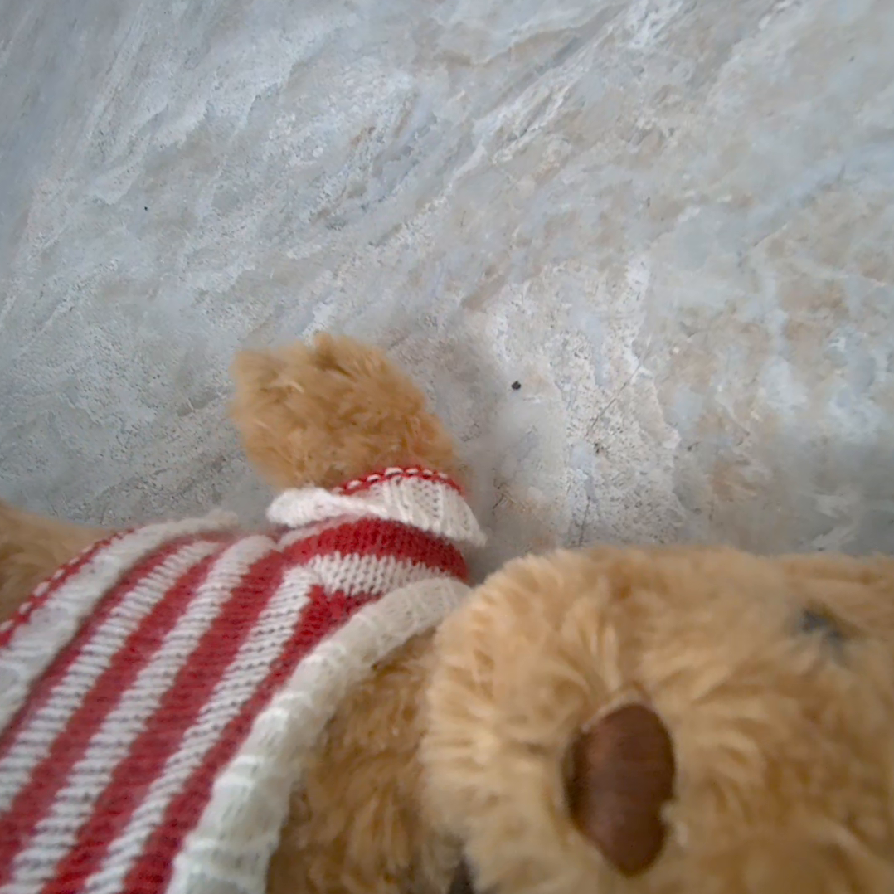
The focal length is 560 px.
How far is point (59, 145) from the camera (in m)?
0.33
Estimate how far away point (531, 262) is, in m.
0.18
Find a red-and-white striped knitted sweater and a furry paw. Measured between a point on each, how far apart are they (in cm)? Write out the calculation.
Red-and-white striped knitted sweater: at (50, 842), depth ≈ 8.0 cm
Furry paw: at (332, 417), depth ≈ 13.6 cm
Gap across the image ≈ 7.0 cm
Depth gap = 13.6 − 8.0 = 5.6 cm
Straight-line distance = √(gap across the image² + depth gap²) = √(7.0² + 5.6²) = 9.0 cm
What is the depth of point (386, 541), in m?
0.12
